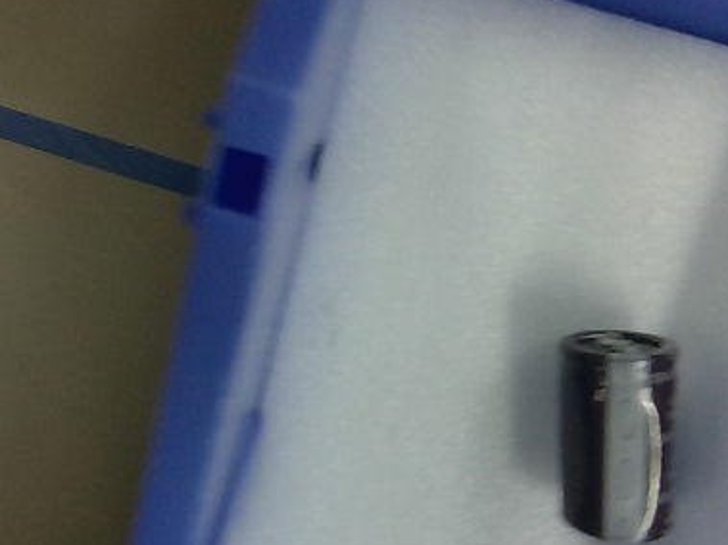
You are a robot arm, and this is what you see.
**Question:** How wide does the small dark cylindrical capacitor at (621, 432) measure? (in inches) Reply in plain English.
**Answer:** Maybe 1.2 inches.

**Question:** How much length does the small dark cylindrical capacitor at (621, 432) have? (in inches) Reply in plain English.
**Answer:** 2.5 inches.

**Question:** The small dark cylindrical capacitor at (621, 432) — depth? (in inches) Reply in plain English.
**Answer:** Around 10.0 inches.

